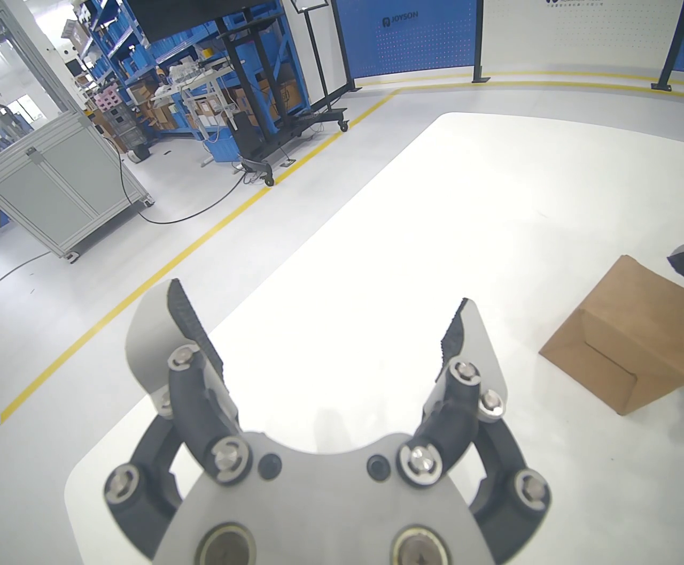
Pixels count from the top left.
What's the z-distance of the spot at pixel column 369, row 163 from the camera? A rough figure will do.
around 183 cm
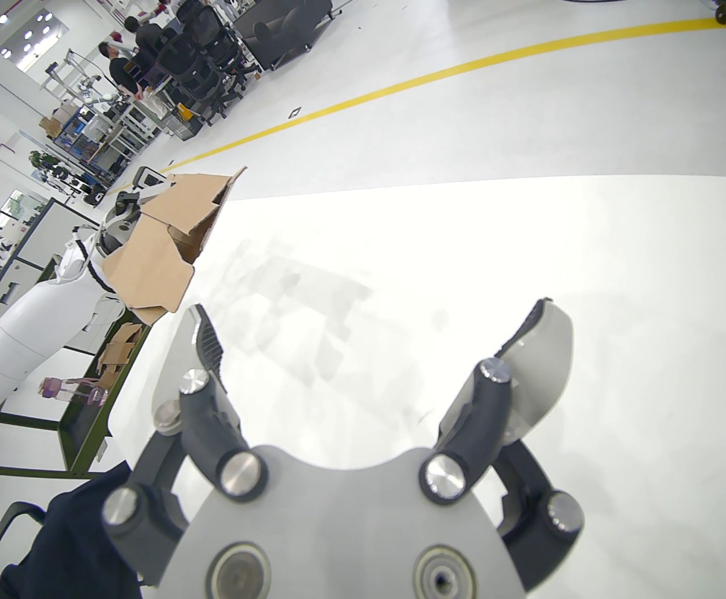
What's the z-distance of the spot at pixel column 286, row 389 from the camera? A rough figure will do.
around 37 cm
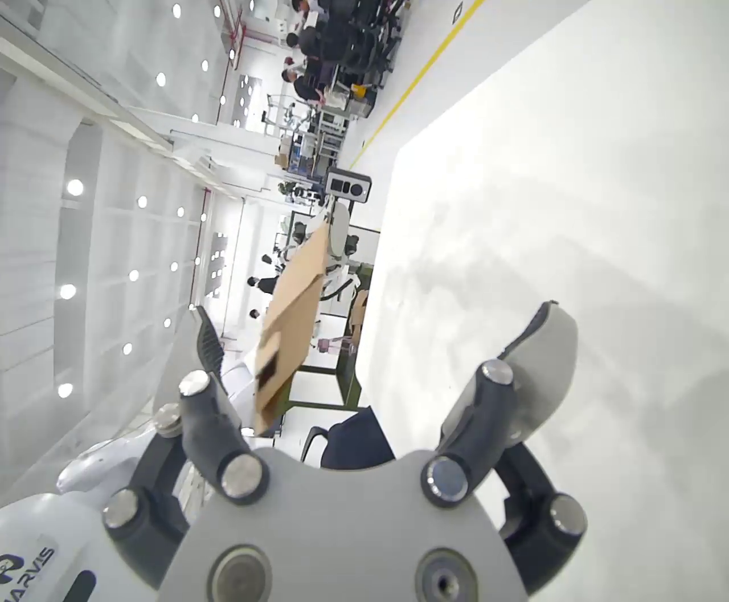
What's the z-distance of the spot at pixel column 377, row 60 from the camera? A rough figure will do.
around 315 cm
